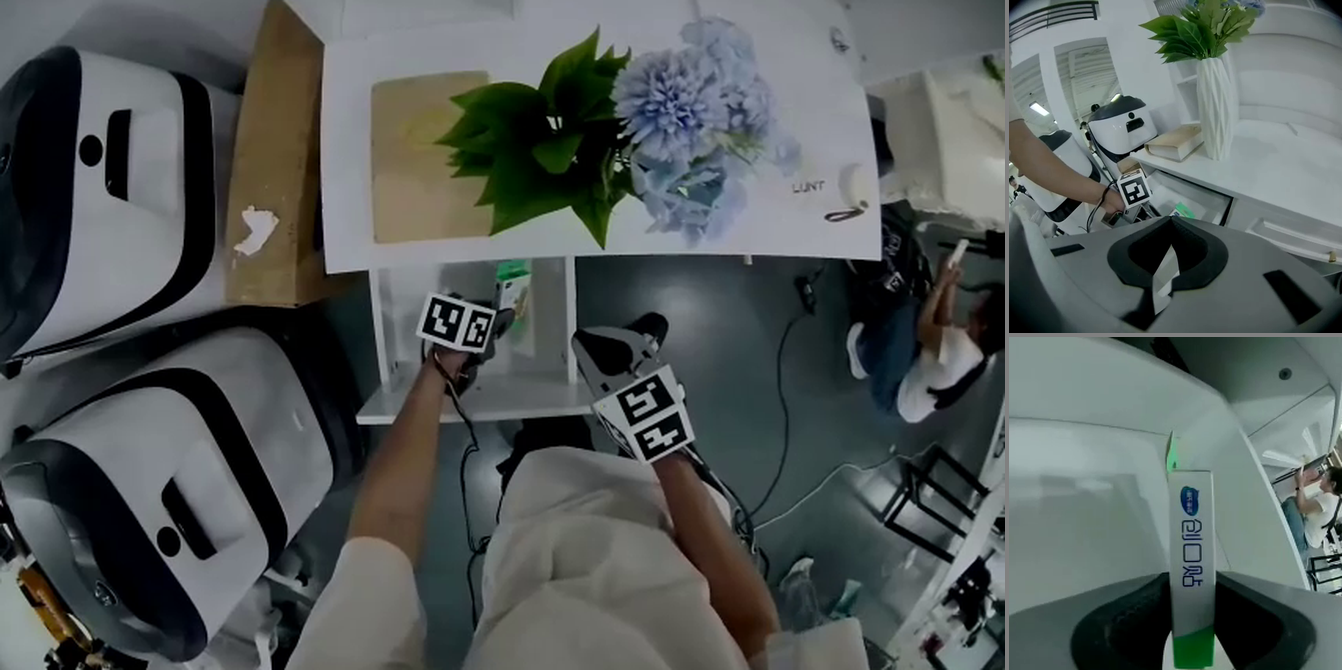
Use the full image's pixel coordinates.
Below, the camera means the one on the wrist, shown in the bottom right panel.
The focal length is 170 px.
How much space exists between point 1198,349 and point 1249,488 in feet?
0.739

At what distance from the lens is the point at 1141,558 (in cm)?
14.4

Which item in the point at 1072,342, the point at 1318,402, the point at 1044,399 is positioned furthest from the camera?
the point at 1318,402

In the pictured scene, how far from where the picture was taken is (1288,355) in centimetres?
12.9

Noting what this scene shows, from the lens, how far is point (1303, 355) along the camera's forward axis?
119mm

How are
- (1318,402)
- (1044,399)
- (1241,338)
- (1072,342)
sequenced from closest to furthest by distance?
(1072,342) → (1044,399) → (1318,402) → (1241,338)

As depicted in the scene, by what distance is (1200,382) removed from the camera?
0.143 meters

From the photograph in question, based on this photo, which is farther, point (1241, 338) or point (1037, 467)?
point (1241, 338)

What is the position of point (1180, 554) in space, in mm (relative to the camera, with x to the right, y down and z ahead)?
(2, 26, 89)

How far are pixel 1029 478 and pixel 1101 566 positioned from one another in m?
0.086

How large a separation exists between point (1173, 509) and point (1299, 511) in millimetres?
1861

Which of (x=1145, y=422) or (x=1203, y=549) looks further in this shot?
(x=1145, y=422)

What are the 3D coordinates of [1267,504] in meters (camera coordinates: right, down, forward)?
(0.093, 0.002, 0.164)

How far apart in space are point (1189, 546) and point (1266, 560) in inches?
4.96

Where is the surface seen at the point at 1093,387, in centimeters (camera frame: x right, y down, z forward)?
(-6.2, -8.4, 10.7)

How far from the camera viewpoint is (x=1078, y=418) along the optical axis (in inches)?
5.15

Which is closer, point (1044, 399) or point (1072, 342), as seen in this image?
point (1072, 342)

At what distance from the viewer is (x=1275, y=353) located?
13.8 centimetres

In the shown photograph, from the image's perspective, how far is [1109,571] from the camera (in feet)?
0.412

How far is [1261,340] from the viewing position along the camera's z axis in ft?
0.469

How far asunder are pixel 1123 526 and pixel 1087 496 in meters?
0.039

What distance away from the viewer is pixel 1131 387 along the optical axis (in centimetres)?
11.8

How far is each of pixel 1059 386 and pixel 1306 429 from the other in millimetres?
276
